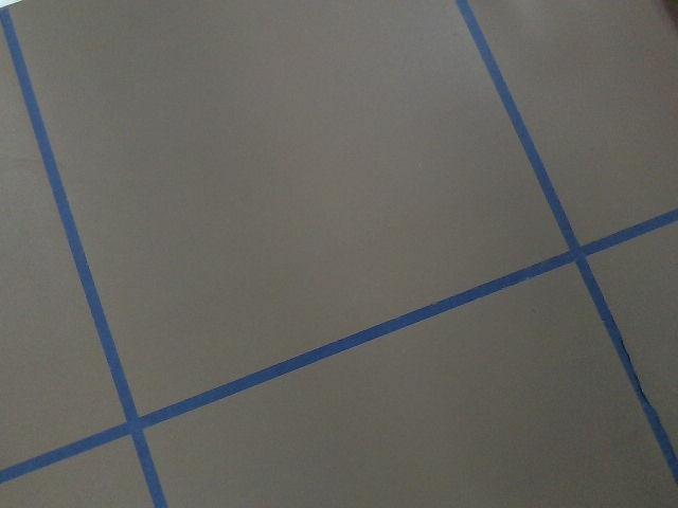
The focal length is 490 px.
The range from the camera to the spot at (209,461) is 40.2 centimetres.
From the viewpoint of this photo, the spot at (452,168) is 43.7 centimetres away.
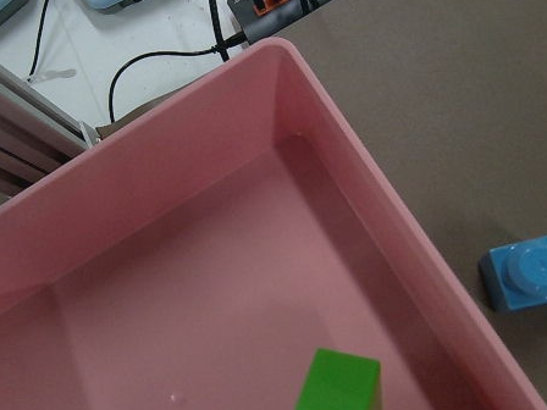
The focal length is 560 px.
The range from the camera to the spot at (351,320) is 33.8 centimetres.
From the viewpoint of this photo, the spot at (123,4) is 55.3 centimetres away.
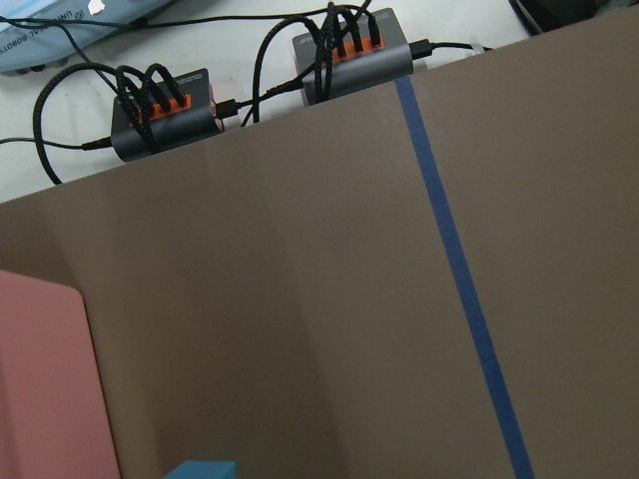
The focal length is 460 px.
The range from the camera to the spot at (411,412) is 27.1 centimetres.
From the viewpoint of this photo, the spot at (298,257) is 29.5 centimetres away.
